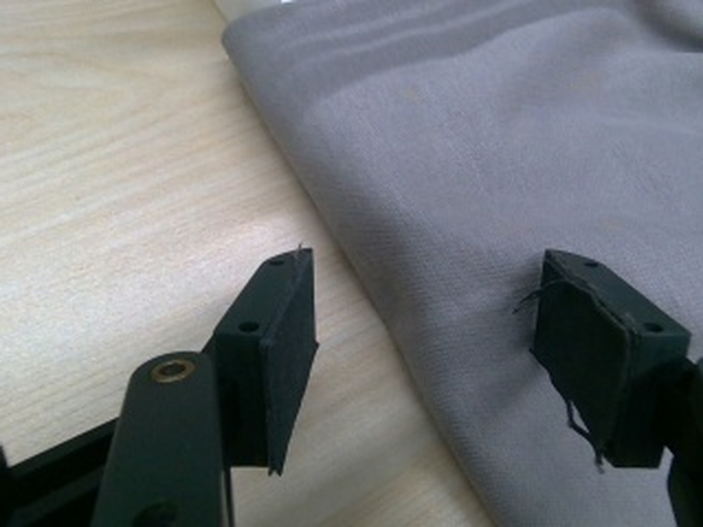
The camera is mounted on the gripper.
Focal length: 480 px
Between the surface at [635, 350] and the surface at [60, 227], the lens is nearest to the surface at [635, 350].
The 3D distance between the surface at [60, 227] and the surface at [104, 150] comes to 1.0 inches.
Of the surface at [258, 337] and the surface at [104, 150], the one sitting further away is the surface at [104, 150].
